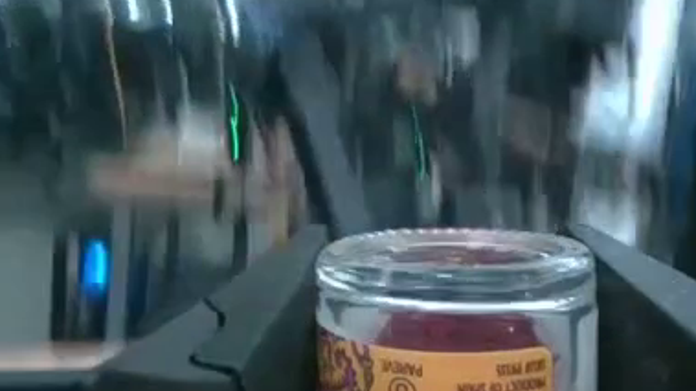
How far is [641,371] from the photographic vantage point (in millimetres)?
79

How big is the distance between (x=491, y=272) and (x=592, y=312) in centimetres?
1.5

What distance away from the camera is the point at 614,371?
8.6 cm

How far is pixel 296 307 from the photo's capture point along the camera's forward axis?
0.08 m

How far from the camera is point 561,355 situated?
7.6cm

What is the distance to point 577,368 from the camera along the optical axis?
3.04 inches

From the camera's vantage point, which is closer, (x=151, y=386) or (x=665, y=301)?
(x=151, y=386)

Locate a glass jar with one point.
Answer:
(454, 346)

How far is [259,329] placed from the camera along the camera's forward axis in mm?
72

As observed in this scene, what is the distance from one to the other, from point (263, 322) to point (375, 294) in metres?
0.02

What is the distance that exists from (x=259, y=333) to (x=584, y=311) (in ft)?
0.14

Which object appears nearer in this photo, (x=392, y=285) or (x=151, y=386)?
(x=151, y=386)

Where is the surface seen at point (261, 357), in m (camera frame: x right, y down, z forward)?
(-0.010, 0.018, 0.071)

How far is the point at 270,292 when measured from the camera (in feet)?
0.26

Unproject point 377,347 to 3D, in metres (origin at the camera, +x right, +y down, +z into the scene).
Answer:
(0.004, 0.020, 0.079)

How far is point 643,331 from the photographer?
0.253 feet
